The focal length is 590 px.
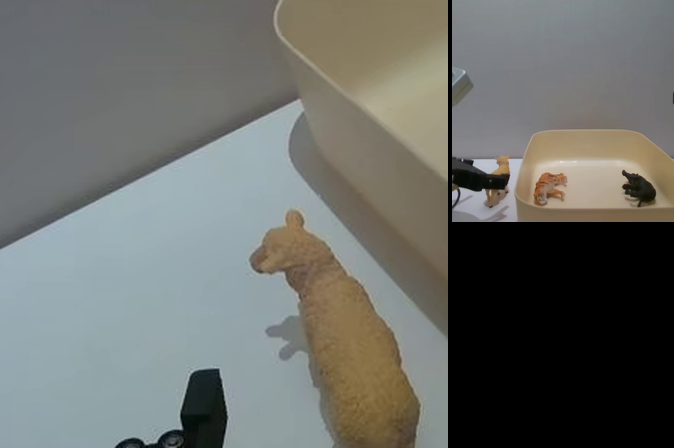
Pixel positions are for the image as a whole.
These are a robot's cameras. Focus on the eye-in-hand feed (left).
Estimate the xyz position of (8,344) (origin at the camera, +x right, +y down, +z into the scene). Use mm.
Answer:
(-95, 55, 281)

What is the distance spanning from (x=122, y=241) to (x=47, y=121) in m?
0.07

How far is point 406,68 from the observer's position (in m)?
0.33

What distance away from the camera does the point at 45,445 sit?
9.37 inches

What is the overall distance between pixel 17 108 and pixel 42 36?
0.119 ft

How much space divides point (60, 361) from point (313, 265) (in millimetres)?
133

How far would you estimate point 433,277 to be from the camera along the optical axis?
23.9 centimetres

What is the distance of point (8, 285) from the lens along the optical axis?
0.31 meters

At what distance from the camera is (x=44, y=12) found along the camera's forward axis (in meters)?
0.28

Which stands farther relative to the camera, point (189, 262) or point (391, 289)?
point (189, 262)

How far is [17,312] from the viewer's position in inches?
11.57

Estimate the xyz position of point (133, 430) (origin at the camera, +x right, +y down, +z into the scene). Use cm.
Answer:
(-3.4, 7.9, 23.1)

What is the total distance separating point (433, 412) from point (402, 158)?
0.09m

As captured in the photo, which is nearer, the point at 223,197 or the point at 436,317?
the point at 436,317

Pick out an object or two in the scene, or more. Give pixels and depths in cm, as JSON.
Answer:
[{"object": "small tan plastic sheep-like toy", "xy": [341, 351], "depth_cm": 16.7}]

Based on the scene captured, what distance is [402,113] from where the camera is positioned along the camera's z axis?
0.32 meters

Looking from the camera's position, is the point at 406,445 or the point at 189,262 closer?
the point at 406,445

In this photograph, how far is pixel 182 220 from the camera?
1.001ft
